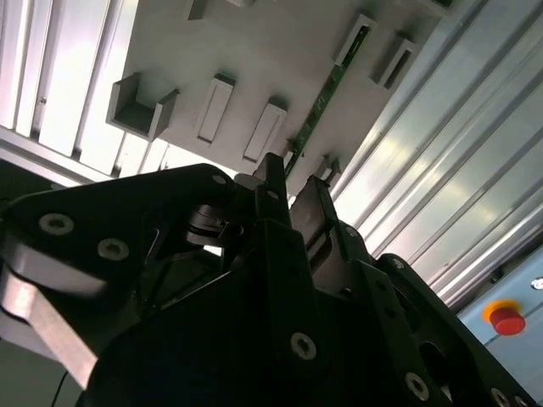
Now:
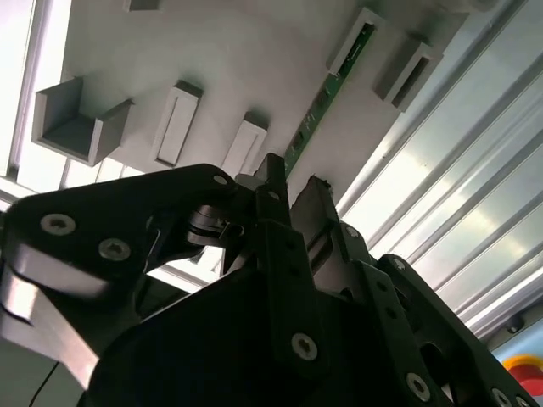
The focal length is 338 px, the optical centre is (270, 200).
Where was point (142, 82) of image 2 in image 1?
[188, 75]
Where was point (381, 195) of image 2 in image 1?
[379, 165]
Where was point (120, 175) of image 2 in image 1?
[165, 153]
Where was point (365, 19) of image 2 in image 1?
[362, 22]
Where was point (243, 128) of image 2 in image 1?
[267, 110]
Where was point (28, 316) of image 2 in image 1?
on the gripper
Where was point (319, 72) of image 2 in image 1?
[326, 64]
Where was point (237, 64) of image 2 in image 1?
[262, 59]
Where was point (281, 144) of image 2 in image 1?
[297, 123]
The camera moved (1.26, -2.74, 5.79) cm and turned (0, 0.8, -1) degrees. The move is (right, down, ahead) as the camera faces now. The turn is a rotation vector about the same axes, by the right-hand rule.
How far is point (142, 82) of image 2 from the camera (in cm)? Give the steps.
Match in image 1: (188, 75)
Lens distortion: small
Corrected for the turn = (188, 75) rotated by (0, -0.8, 1) degrees = (185, 73)
Parallax in x = 185 - 142 = 43 px
Pixels from centre = 185 - 270 = -85 px
Depth = (focal length * move right - pixels from centre * move ahead) / parallax = (338 * 1.26 - (-85) * 5.79) / 43 = (425.88 - (-492.15)) / 43 = 918.03 / 43 = 21.3 cm
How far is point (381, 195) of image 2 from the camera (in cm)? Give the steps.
Match in image 1: (379, 165)
Lens distortion: small
Corrected for the turn = (379, 165) rotated by (0, -0.8, 1) degrees = (374, 167)
Parallax in y = 167 - 195 = -28 px
Pixels from centre = 167 - 200 = -33 px
Depth = (focal length * move down - pixels from centre * move ahead) / parallax = (338 * (-2.74) - (-33) * 5.79) / (-28) = (-926.12 - (-191.07)) / (-28) = -735.05 / (-28) = 26.3 cm
